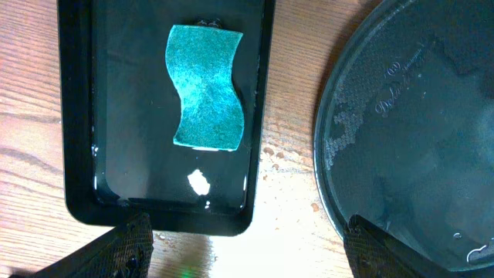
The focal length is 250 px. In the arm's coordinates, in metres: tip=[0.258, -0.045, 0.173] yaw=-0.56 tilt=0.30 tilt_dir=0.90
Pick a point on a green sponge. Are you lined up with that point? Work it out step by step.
Green sponge: at (201, 46)
Spot straight below the gripper: (242, 143)
Offset right in the picture: about -0.038 m
Offset up in the picture: about 0.095 m
Picture right, in the arm's axes = (cos(yaw), sin(yaw)) = (cos(-0.56), sin(-0.56)) = (0.847, -0.531)
Picture up, in the arm's axes = (-sin(yaw), cos(yaw)) = (0.531, 0.847)
Move = offset right * picture right + offset up * picture up = -0.038 * (0.847, -0.531) + 0.095 * (0.531, 0.847) = (0.018, 0.101) m
New position = tip + move = (0.258, -0.045) + (0.018, 0.101) = (0.276, 0.056) m
Distance to move = sqrt(0.018^2 + 0.101^2) = 0.103 m
Lined up (within 0.02 m)? 0.103 >= 0.02, so no
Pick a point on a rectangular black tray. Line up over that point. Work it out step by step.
Rectangular black tray: at (129, 169)
Spot straight below the gripper: (242, 143)
Offset right in the picture: about -0.126 m
Offset up in the picture: about -0.031 m
Picture right, in the arm's axes = (cos(yaw), sin(yaw)) = (cos(-0.56), sin(-0.56)) = (0.847, -0.531)
Picture up, in the arm's axes = (-sin(yaw), cos(yaw)) = (0.531, 0.847)
Move = offset right * picture right + offset up * picture up = -0.126 * (0.847, -0.531) + (-0.031) * (0.531, 0.847) = (-0.123, 0.041) m
New position = tip + move = (0.258, -0.045) + (-0.123, 0.041) = (0.135, -0.004) m
Distance to move = sqrt((-0.123)^2 + 0.041^2) = 0.130 m
Already lined up (within 0.02 m)? 0.130 >= 0.02, so no
